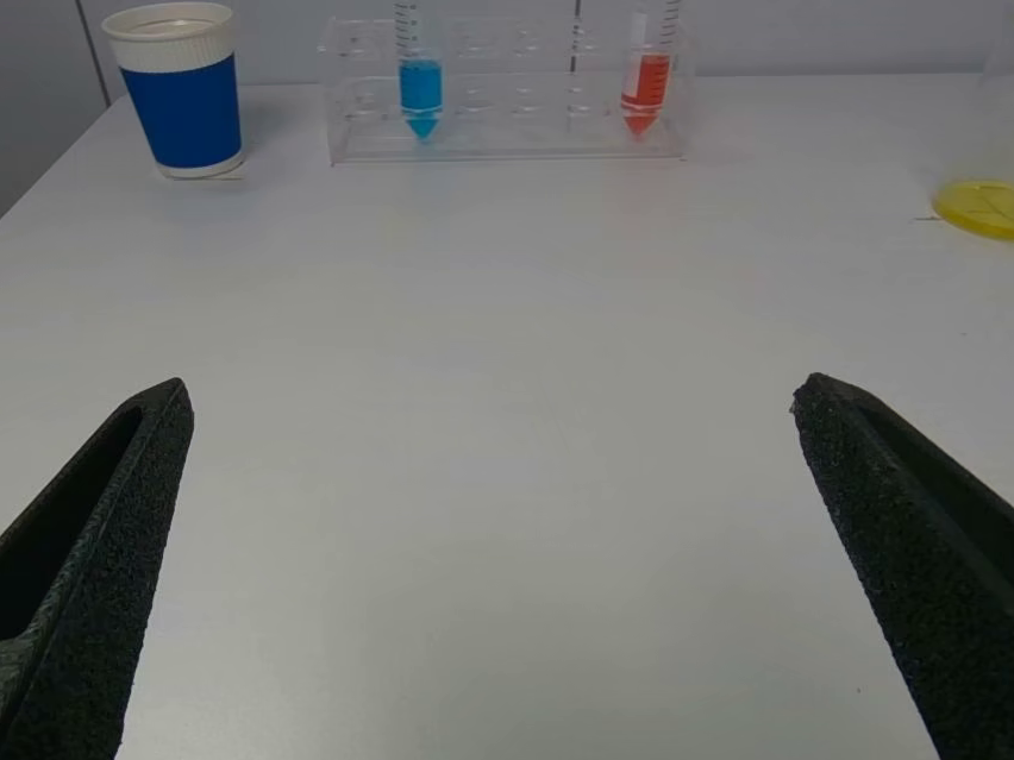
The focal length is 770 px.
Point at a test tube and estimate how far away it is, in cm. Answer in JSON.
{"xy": [653, 73], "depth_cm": 50.0}
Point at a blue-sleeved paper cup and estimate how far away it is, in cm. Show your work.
Location: (171, 37)
Edge pixels: (131, 94), (236, 86)
Size in the image = √((236 - 131)² + (94 - 86)²) = 105 px
Physical size ≈ 6.3 cm
Depth = focal length · physical size / size in the image = 770 · 6.3 / 105 = 46.2 cm
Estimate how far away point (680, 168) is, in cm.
50.5
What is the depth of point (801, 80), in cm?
63.2
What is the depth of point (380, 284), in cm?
40.1
